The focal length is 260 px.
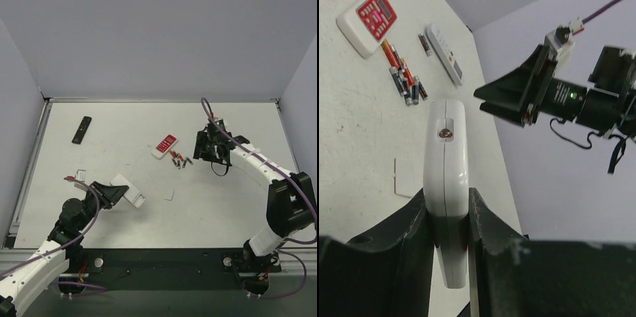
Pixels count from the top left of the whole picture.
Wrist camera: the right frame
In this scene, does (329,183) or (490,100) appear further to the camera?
(490,100)

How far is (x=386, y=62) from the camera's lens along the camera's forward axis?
0.368 meters

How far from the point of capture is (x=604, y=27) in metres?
0.777

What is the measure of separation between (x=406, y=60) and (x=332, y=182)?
0.267m

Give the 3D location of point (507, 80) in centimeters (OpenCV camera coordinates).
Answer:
(4.5, -11.7, 39.6)

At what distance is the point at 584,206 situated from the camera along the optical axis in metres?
0.779

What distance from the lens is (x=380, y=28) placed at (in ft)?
1.131

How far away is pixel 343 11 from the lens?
31.0 cm

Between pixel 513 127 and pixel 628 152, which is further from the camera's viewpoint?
pixel 513 127

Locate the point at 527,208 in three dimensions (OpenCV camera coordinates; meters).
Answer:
(0.158, 0.159, 0.837)

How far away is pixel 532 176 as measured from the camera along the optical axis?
0.835m

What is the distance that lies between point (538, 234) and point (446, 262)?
741 millimetres

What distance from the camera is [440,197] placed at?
9.6cm

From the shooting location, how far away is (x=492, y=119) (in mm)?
842

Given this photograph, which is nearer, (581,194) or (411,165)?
(411,165)

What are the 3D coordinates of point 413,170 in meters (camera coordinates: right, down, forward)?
(-0.091, 0.016, 0.365)

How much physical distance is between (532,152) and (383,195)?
61.5 cm

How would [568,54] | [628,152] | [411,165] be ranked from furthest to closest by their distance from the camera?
[628,152] → [568,54] → [411,165]

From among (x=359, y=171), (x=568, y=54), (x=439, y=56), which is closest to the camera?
(x=359, y=171)

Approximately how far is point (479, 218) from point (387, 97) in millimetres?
301

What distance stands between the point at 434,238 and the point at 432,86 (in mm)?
421

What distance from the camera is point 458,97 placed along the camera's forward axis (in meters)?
0.605

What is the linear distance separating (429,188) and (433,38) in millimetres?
500
